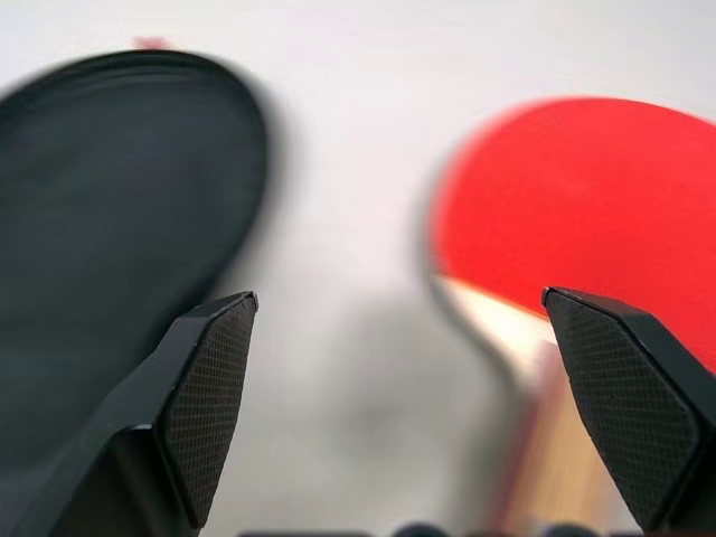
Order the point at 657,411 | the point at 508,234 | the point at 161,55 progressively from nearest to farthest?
the point at 657,411, the point at 508,234, the point at 161,55

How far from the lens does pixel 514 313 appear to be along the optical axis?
0.173 meters

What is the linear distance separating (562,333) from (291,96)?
0.203m

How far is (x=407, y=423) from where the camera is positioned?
150 millimetres

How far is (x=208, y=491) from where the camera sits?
0.073 m

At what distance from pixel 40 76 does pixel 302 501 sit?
11.04 inches

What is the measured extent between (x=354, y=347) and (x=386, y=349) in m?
0.012

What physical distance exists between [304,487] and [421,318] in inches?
2.89

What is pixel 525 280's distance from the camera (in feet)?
0.600

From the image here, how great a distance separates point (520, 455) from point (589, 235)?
4.17 inches

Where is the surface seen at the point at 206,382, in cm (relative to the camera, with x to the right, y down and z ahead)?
(-2.4, 1.9, 7.4)

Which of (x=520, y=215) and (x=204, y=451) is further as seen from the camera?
(x=520, y=215)

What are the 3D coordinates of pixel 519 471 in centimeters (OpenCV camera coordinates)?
(5.3, 6.5, 14.0)

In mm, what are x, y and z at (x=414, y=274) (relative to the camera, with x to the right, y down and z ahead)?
(26, 3, 184)

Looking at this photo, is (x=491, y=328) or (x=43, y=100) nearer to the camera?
(x=491, y=328)

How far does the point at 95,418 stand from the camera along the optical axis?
60mm

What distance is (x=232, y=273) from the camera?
7.25 inches

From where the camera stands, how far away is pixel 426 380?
0.159 meters

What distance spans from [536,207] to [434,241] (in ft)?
0.177

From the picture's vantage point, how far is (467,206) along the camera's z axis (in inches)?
7.94

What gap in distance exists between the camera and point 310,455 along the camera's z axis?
143 mm

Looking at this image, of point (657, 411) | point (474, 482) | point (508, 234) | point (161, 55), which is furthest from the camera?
point (161, 55)
